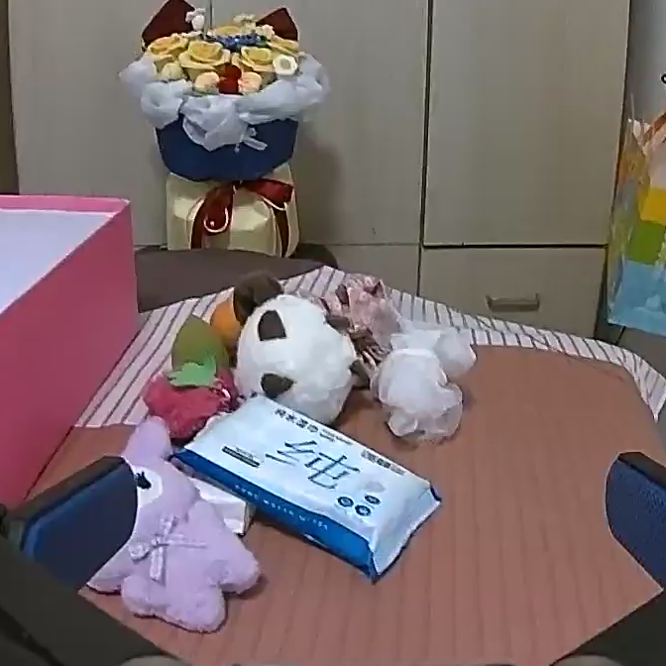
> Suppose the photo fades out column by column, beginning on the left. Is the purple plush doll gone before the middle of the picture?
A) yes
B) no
A
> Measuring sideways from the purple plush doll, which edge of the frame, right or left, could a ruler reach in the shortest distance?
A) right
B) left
B
